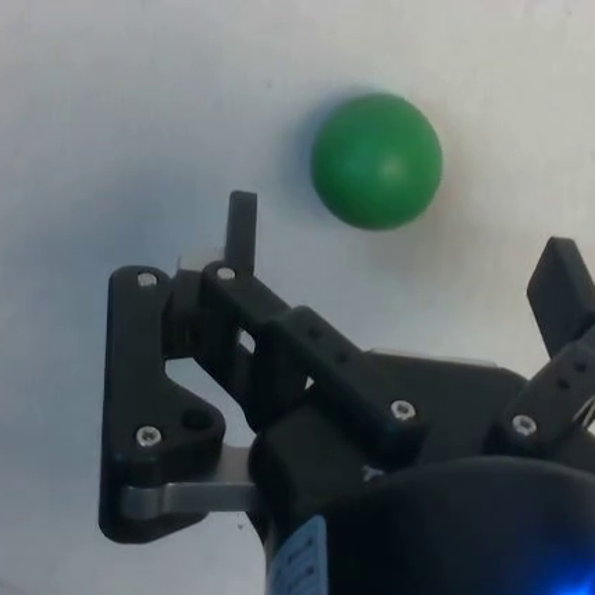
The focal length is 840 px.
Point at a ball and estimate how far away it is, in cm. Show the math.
Position in the image: (377, 159)
Opposite edges: (328, 114), (425, 211)
Apparent span = √((425 − 328)² + (211 − 114)²) = 137 px
True span ≈ 4.4 cm
Distance from the camera = focal length × true span / apparent span = 840 × 4.4 / 137 = 27.0 cm
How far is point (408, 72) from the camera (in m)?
0.280
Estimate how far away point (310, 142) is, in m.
0.298
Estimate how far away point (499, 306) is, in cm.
33.8
